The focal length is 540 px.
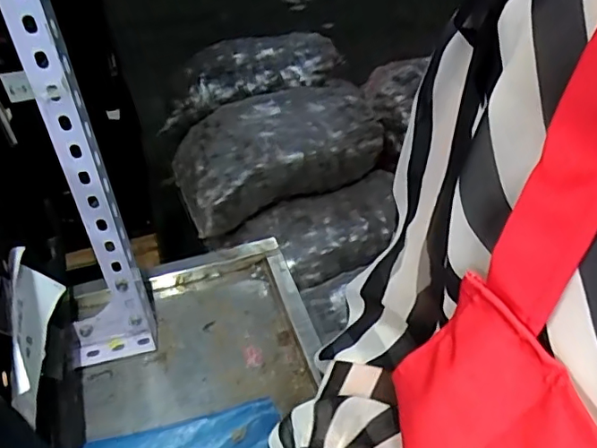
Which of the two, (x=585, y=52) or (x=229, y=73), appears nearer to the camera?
(x=585, y=52)

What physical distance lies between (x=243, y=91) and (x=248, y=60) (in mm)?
88

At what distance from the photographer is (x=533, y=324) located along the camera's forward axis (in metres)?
0.206

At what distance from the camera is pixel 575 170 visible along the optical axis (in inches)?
7.37

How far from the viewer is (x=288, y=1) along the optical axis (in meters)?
2.275

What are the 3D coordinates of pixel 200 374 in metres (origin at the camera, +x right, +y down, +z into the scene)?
(-0.095, 0.145, 0.524)

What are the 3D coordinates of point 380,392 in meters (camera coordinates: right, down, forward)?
(0.050, 0.103, 0.332)

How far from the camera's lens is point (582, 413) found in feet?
0.601

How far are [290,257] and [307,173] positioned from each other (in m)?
0.213

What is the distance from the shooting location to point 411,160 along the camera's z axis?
295 mm

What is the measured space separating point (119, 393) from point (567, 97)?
0.470 meters

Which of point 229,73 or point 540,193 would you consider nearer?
point 540,193

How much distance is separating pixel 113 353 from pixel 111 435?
3.36 inches

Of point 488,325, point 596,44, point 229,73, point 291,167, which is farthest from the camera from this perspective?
point 229,73

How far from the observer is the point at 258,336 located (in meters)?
0.555

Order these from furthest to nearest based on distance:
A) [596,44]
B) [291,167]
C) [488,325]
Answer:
1. [291,167]
2. [488,325]
3. [596,44]

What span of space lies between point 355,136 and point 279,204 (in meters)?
0.260

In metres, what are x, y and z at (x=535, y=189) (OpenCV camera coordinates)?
(0.086, -0.013, 0.196)

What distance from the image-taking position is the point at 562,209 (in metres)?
0.191

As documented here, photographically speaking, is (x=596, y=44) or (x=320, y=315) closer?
(x=596, y=44)

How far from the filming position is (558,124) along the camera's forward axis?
0.189 m

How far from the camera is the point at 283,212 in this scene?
4.497ft

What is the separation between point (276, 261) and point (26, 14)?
13.62 inches
